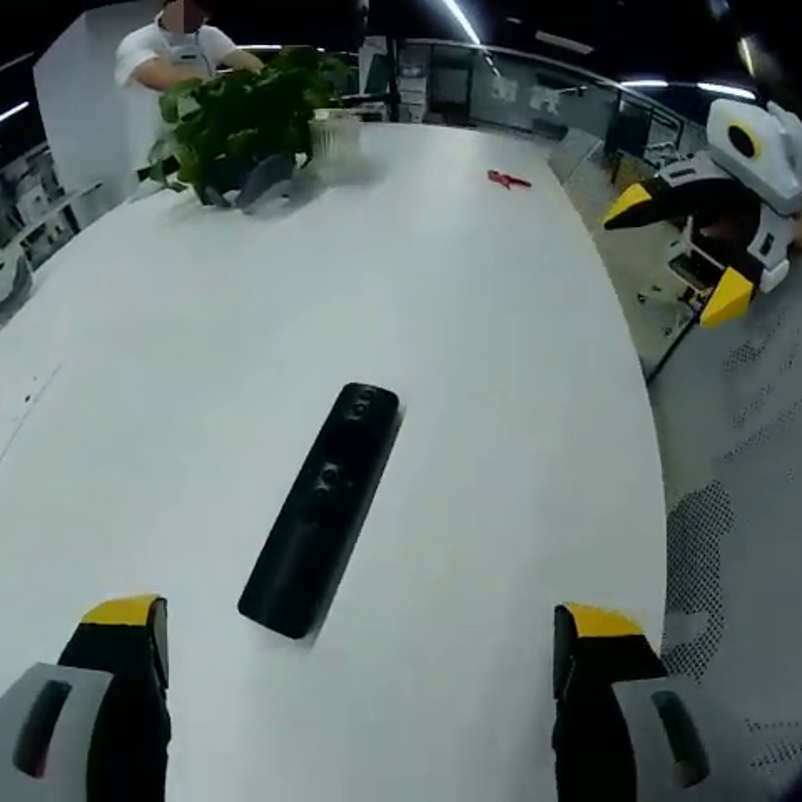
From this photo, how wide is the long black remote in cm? Roughly 4.1 cm
